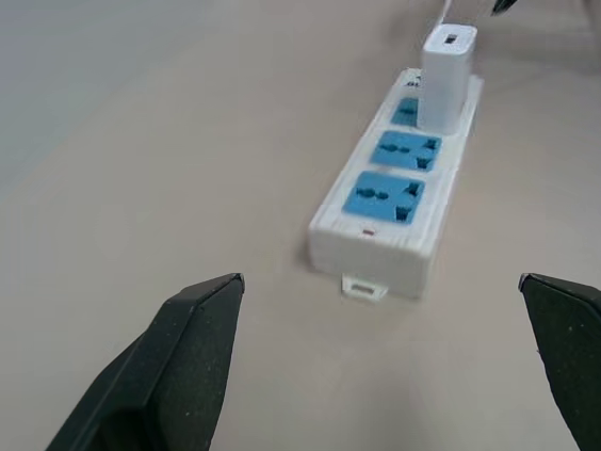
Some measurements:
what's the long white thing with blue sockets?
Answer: a power strip
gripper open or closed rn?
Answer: open
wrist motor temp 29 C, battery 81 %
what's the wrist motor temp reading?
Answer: 29 C
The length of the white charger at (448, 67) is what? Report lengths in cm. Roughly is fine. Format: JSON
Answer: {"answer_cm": 5}
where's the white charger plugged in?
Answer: into the power strip
